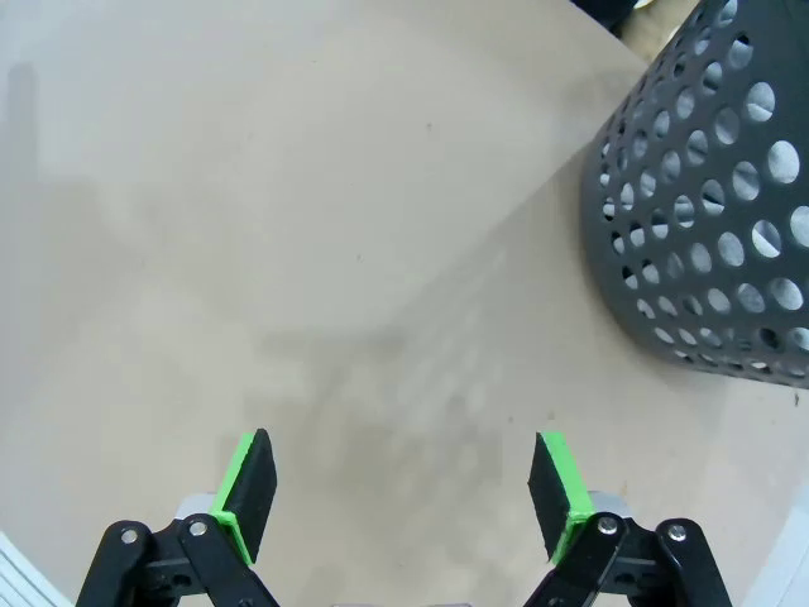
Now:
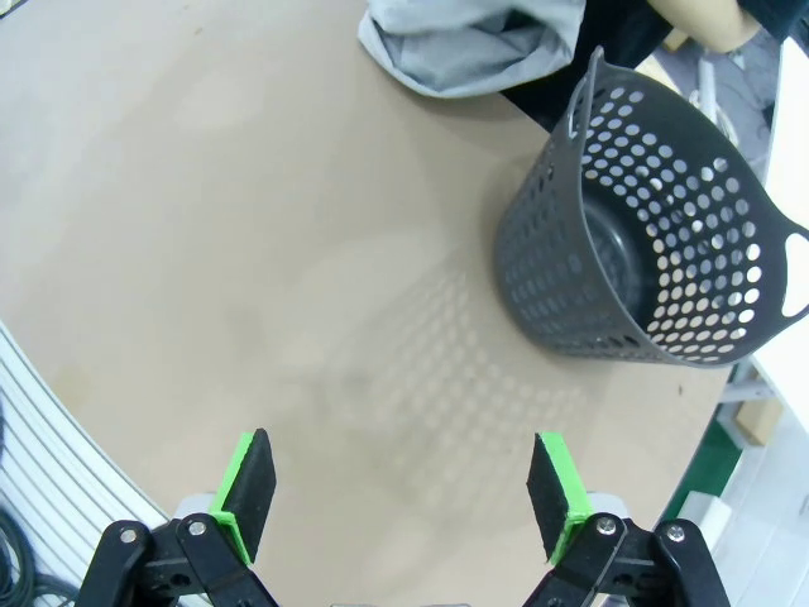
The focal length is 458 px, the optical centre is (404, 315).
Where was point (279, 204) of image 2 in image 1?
[227, 134]
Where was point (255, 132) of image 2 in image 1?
[196, 34]
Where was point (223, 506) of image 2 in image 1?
on the gripper
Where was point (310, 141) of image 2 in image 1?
[279, 39]
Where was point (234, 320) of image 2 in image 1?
[152, 333]
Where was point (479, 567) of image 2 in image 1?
out of view
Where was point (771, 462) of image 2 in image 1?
out of view
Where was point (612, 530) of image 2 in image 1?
on the gripper
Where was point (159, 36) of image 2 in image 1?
out of view
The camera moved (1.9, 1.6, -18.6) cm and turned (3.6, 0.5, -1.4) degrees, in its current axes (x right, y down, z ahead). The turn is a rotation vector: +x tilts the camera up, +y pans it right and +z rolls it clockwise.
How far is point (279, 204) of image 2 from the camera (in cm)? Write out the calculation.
In image 1: (227, 134)
Lens distortion: too large to triangulate
Estimated depth: about 43.7 cm
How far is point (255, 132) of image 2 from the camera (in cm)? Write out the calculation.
In image 1: (196, 34)
Lens distortion: too large to triangulate
Estimated depth: about 44.5 cm
